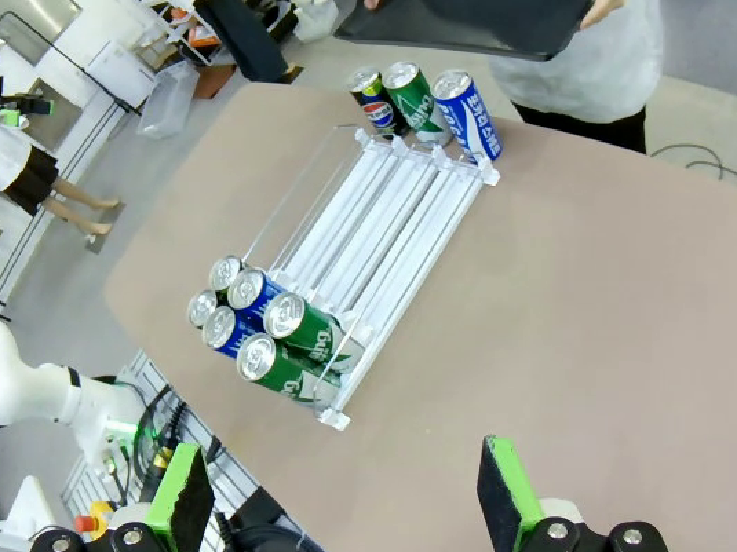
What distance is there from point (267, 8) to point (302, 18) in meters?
0.422

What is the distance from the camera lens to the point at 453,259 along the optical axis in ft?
1.997

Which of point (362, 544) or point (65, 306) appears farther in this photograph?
point (65, 306)

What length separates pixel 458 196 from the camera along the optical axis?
0.642m

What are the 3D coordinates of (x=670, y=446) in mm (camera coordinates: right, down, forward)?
(288, 159, 398)

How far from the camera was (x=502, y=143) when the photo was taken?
2.133 feet

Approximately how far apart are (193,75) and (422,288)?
129.01 inches

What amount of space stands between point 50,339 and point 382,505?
3194mm

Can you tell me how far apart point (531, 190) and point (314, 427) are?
39.7cm

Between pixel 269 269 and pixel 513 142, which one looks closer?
pixel 513 142

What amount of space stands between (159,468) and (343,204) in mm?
607

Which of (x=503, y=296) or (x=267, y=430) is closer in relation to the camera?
(x=503, y=296)

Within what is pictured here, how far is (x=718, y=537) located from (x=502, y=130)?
563mm

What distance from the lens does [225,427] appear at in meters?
0.669

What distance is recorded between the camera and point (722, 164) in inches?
51.05

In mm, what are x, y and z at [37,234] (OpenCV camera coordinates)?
(-2938, -392, 3800)

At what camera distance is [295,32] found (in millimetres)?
2735

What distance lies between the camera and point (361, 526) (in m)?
0.512

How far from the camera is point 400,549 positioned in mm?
480

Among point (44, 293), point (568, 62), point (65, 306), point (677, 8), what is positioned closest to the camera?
point (568, 62)

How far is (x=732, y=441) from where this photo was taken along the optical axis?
36.8cm

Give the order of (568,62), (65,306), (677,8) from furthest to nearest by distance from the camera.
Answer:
(65,306), (677,8), (568,62)

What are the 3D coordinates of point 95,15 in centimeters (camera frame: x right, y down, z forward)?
(-233.1, -227.7, 348.8)
